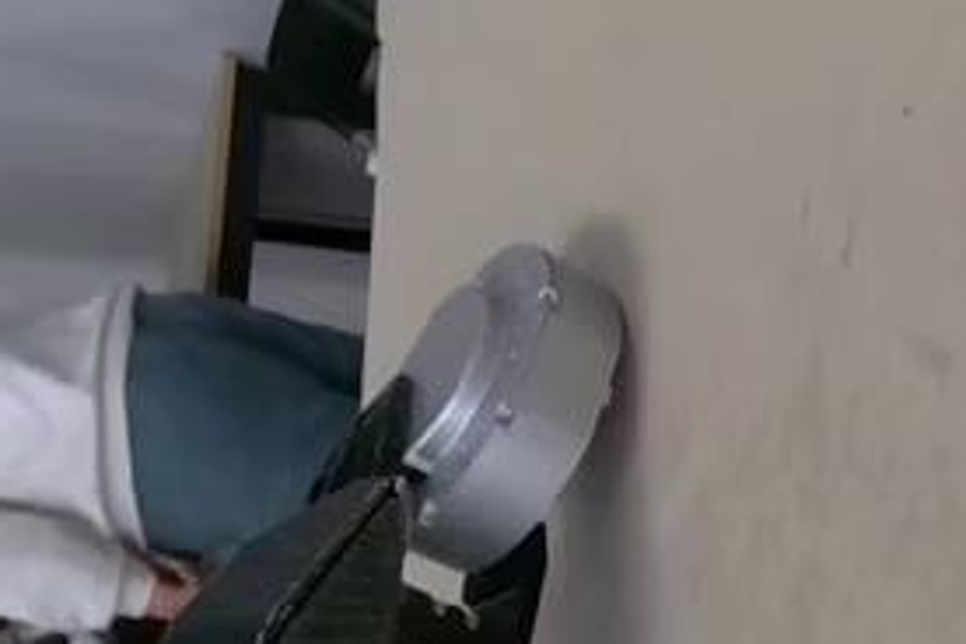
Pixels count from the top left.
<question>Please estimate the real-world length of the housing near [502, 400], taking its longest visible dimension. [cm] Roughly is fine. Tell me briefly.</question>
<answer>Taking its longest dimension, the housing near [502, 400] measures about 9 cm.</answer>
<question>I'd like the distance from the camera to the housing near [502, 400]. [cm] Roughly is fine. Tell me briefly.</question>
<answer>The housing near [502, 400] sits 35 cm from the camera.</answer>
